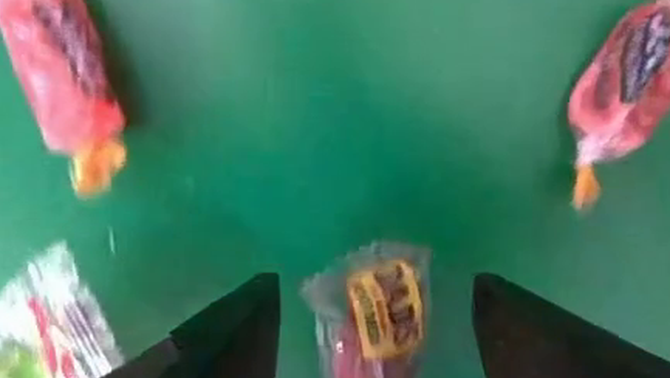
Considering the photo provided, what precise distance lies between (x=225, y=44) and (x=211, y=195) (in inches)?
1.29

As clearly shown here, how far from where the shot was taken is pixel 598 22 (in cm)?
10.9

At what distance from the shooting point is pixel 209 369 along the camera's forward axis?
0.063 meters

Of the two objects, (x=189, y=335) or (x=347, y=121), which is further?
(x=347, y=121)

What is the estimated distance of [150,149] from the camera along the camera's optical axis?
110 millimetres

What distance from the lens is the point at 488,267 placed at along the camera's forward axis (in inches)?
4.78

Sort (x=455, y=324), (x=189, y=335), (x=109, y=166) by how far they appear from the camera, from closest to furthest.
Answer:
(x=189, y=335)
(x=109, y=166)
(x=455, y=324)

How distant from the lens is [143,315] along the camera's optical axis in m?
0.119

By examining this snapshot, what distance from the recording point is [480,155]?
0.376 ft

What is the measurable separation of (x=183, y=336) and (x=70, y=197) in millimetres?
56

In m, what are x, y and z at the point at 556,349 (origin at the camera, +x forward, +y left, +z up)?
(0.072, -0.033, -0.024)

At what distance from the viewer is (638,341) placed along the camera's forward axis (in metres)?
0.130

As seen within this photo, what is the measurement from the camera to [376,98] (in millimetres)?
110

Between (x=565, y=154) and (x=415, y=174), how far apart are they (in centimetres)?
3.5

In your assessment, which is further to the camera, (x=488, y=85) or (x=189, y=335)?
(x=488, y=85)

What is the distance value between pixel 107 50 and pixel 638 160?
12.1 cm

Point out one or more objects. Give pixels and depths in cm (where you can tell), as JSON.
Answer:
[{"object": "yellow label", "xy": [372, 355], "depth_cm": 11.2}, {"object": "clear greenish wrapper", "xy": [34, 340]}]

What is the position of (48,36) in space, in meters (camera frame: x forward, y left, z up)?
(0.094, 0.053, 0.028)
